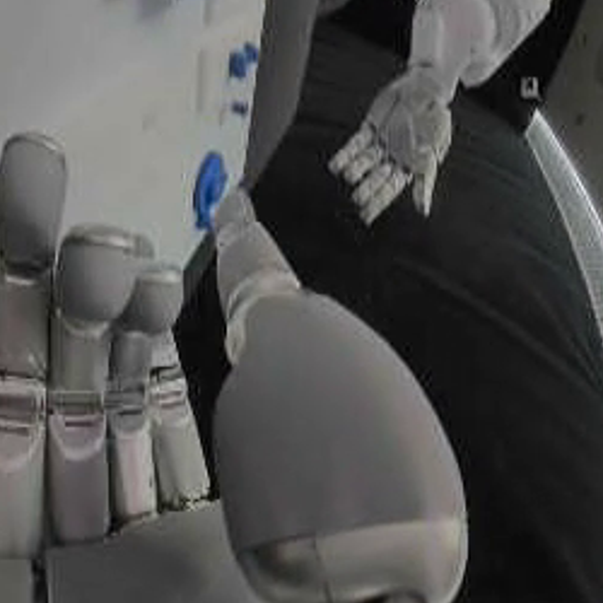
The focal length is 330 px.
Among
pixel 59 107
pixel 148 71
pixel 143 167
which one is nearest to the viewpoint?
pixel 59 107

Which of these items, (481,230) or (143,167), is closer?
(143,167)

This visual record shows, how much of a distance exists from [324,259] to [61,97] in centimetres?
100.0

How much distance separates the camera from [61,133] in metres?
0.128

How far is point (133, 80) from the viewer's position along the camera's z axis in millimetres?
170

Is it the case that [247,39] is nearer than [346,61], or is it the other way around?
[247,39]

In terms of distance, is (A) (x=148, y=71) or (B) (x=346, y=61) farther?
(B) (x=346, y=61)

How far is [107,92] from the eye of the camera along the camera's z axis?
15.1 centimetres

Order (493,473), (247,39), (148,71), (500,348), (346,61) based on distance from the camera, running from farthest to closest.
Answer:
(346,61), (500,348), (493,473), (247,39), (148,71)

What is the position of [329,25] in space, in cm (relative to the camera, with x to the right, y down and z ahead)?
(36.5, -200.8, 263.7)

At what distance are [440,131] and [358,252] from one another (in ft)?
2.645

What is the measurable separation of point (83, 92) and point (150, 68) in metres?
0.064

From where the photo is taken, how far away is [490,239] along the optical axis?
5.030 ft

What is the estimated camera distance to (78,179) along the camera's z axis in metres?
0.153

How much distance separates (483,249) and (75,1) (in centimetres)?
167.5

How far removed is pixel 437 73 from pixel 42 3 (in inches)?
15.93

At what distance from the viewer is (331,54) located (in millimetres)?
2202

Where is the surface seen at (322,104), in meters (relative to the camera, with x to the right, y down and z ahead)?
(0.147, -0.860, 1.698)

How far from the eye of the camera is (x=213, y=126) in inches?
12.64

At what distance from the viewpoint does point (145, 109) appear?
19.5 cm

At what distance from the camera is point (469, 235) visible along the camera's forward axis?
1.478m

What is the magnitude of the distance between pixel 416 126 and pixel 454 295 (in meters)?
0.986

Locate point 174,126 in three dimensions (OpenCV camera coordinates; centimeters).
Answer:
(-10.0, -12.0, 24.3)
